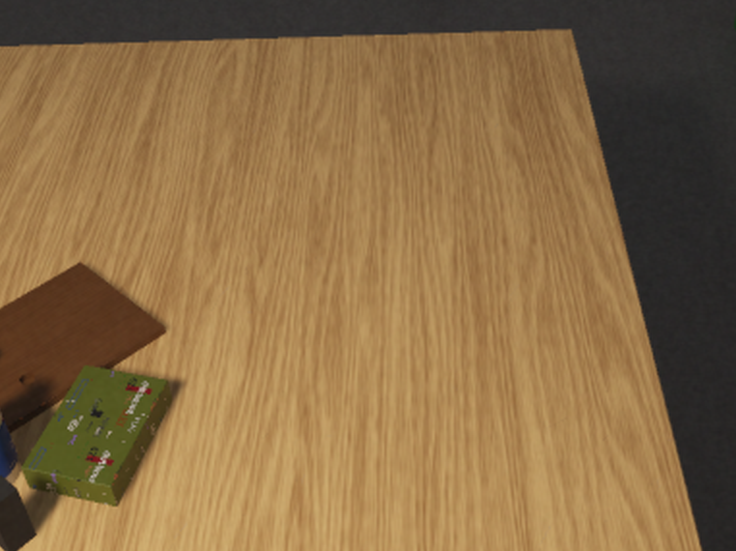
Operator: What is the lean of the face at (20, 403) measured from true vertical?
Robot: 89°
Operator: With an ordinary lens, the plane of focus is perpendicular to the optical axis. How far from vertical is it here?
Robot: 41°
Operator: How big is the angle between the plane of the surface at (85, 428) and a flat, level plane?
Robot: 0°
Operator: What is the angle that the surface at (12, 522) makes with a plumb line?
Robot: 0°
